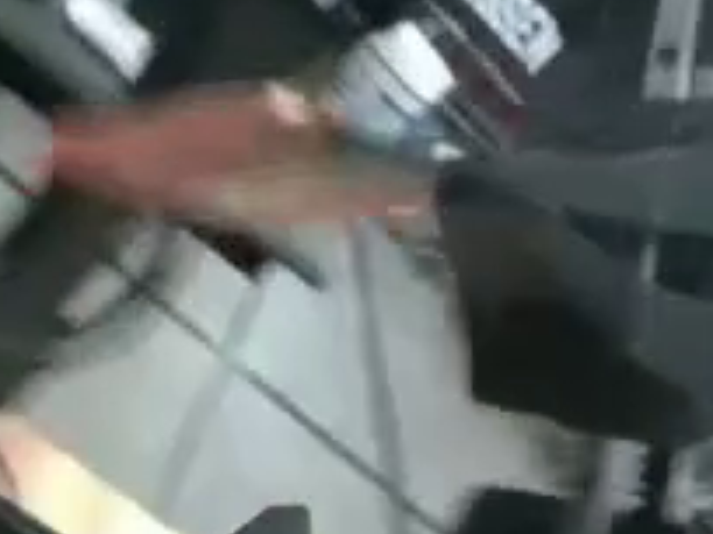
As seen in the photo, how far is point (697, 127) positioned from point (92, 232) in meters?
0.396

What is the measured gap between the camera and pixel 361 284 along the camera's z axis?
4774mm

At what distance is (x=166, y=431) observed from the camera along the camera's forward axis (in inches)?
108.46

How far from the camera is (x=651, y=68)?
27.4cm

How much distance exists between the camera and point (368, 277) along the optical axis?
194.44 inches

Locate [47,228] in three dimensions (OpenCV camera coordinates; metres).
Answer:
(-0.157, -0.019, 0.582)

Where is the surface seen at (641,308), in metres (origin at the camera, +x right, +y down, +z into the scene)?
(0.060, 0.009, 0.236)

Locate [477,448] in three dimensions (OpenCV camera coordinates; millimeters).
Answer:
(487, 734, 4500)

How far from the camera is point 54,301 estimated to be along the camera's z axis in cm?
59.8

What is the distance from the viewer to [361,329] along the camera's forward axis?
444.9 centimetres

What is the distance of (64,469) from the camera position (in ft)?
2.717

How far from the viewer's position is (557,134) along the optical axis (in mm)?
269

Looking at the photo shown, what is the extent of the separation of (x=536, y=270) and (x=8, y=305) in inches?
16.88

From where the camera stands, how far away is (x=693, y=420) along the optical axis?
0.242 meters
